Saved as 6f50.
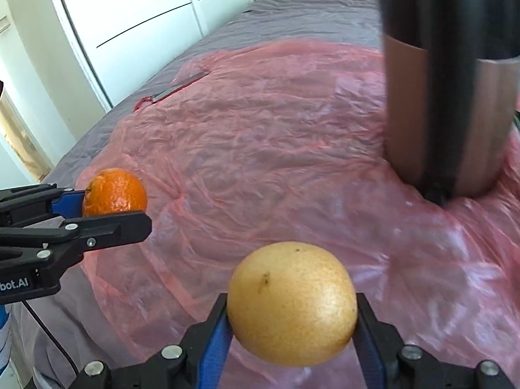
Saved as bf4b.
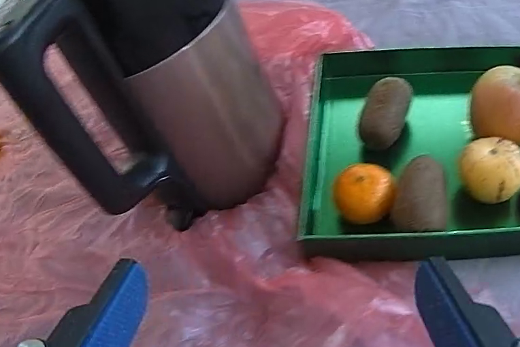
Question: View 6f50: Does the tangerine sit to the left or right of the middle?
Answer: Left

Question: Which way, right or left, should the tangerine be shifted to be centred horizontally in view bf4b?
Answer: Left

